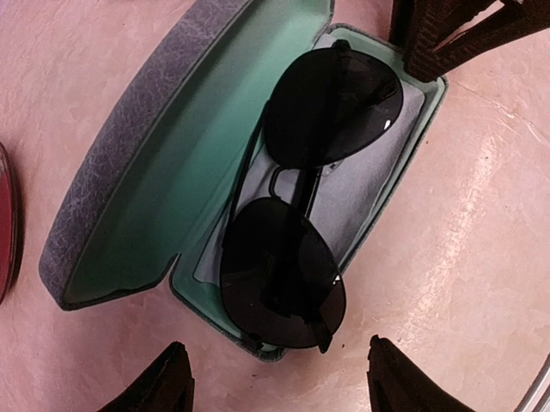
How far ahead along the tool axis is the lid @ column 96, row 251 from the TCP in cm? Tell me briefly.
Close to 0.8cm.
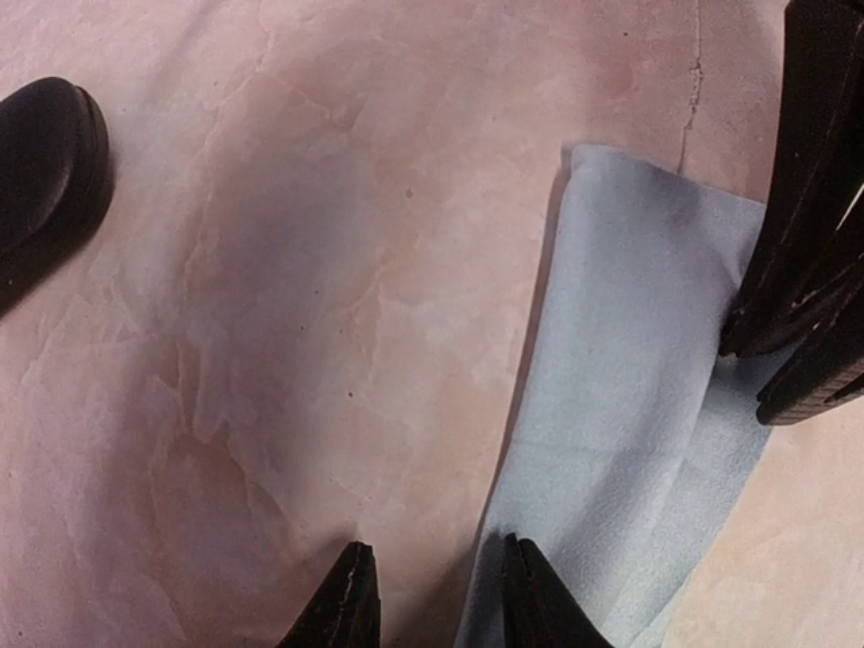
How far ahead along the tool axis is the cloth @ column 637, row 444 from the TCP in cm? Tell me briefly.
Close to 1.4cm.
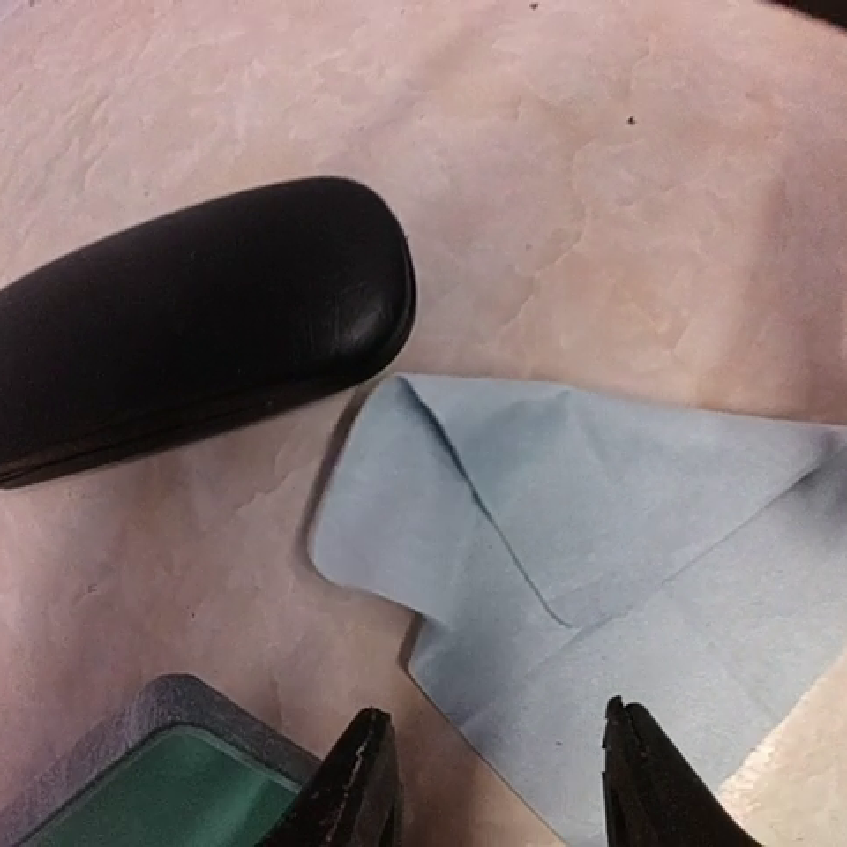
How far ahead along the tool axis is the pale blue cloth @ column 592, row 547 from the TCP in cm? Tell me briefly.
Close to 6.1cm.
